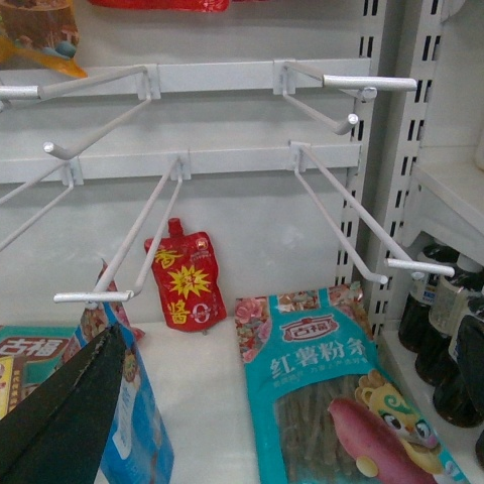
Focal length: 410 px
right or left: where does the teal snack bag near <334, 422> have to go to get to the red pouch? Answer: left
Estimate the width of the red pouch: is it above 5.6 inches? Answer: no
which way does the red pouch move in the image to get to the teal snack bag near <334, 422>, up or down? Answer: down
